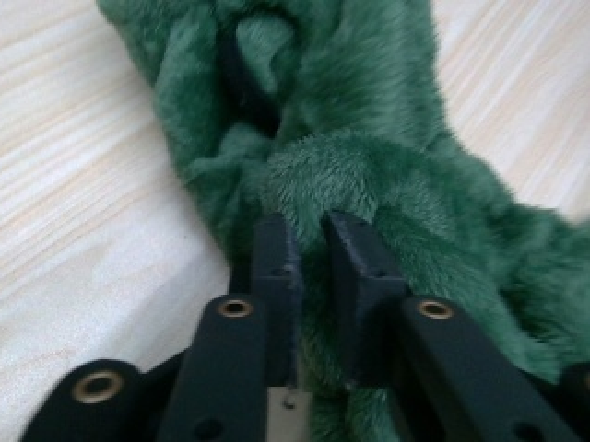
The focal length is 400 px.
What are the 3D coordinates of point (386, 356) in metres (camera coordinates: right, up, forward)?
(0.017, -0.026, 0.077)

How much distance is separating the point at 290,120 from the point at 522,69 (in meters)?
0.16

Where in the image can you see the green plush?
(401, 139)

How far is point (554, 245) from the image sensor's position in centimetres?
14.4

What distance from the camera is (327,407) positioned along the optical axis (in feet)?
0.33

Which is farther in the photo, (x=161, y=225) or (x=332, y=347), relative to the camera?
(x=161, y=225)

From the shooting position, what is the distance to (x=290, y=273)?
0.08 meters

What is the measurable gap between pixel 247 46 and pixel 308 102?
1.13 inches

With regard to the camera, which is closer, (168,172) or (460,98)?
(168,172)

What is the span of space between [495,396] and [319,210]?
56 millimetres

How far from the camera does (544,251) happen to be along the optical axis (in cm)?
14.2

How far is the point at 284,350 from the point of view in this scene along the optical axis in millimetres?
77

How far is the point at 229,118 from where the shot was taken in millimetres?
138

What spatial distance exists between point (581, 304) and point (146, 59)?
0.525 ft

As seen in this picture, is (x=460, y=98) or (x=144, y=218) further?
(x=460, y=98)

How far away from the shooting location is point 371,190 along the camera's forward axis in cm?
10.0

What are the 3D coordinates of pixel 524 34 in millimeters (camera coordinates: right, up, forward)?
(128, 104, 228)

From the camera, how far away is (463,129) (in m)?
0.19
